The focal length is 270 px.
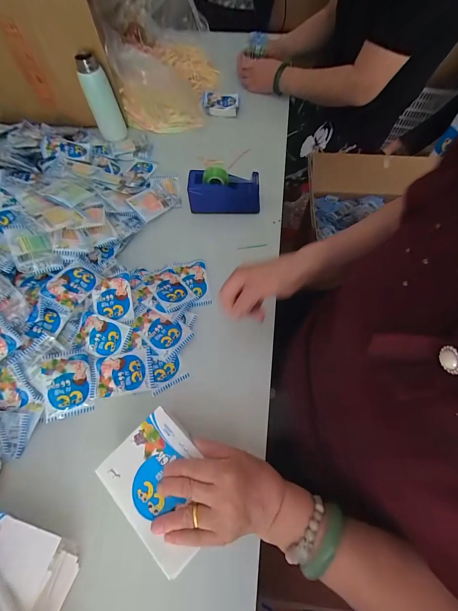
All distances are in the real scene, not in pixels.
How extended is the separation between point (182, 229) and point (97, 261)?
0.192 m

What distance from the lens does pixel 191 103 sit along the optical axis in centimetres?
69.8

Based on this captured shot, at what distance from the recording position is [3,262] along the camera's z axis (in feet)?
1.418

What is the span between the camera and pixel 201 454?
320 mm

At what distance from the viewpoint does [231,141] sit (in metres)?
0.802

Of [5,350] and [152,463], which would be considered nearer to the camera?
[152,463]

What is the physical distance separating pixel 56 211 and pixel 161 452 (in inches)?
18.20

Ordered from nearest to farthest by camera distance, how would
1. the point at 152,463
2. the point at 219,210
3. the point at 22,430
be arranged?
the point at 152,463, the point at 22,430, the point at 219,210

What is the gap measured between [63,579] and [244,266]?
444 millimetres

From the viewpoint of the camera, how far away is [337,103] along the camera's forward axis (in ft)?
2.425

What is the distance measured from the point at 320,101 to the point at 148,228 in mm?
612

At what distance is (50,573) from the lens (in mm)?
310

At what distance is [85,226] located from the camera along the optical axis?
0.494m

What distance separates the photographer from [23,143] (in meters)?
0.610

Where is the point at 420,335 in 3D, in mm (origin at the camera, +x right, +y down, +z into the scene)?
(148, 23, 207)

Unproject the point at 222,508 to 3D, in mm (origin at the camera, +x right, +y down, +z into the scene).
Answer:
(-7, 207, 273)

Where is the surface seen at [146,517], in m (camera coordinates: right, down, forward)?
(-0.092, 0.237, 0.299)

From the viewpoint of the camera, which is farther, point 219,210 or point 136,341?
point 219,210

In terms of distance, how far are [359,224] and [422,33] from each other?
0.535 metres

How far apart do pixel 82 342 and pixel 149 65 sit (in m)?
0.615

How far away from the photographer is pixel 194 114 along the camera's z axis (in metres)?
0.709

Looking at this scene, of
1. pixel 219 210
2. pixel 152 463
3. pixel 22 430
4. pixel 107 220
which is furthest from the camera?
pixel 219 210

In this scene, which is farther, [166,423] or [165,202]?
[165,202]
